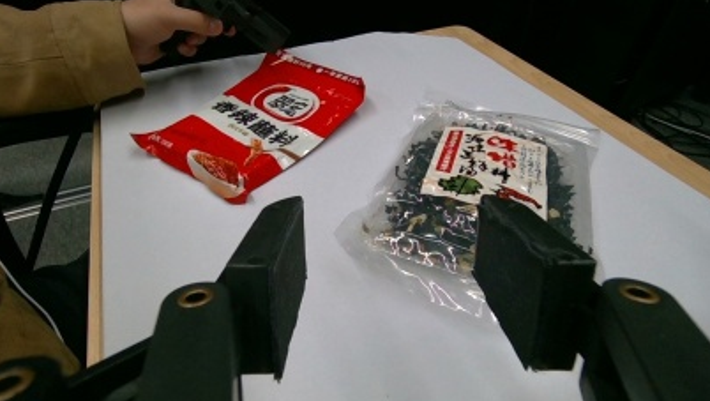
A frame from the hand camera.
Question: Which is the far one, the point at <495, 347> or the point at <440, 106>?
Answer: the point at <440, 106>

Question: Which is the far one, the point at <159, 112> or the bag seen at <477, 179>?
Answer: the point at <159, 112>

Question: Which is the far one, the point at <147, 285> or the point at <128, 204>?
Answer: the point at <128, 204>

Question: Which is the far one, the point at <472, 226> or the point at <475, 382>?
Answer: the point at <472, 226>

Question: How far does the point at <440, 106> sit from the bag seen at <477, 179> (cm)?
Answer: 14.0 centimeters

Question: The point at <495, 347> to the point at <159, 112>, how far (cm)?
Answer: 41.8 centimeters

Question: Distance between the point at <128, 204> and the point at <472, 226> please
(in cm)
Answer: 29.4 centimeters

Question: Roughly how far is the point at <147, 285> from the point at <475, 382> in the actual scene (cm)?
Answer: 23.7 centimeters

